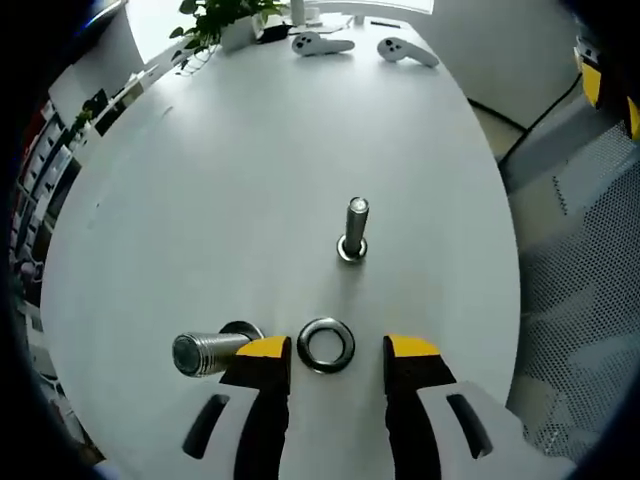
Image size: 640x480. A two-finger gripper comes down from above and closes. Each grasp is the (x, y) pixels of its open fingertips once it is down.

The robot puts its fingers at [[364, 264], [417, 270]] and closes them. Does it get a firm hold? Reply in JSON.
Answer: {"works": false, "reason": "finger_hits_object"}

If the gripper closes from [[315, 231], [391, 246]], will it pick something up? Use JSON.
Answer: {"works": true}

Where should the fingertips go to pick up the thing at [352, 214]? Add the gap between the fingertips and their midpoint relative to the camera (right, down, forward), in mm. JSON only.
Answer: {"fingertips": [[326, 230], [381, 236]], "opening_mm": 32, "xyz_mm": [12, -6, 119]}

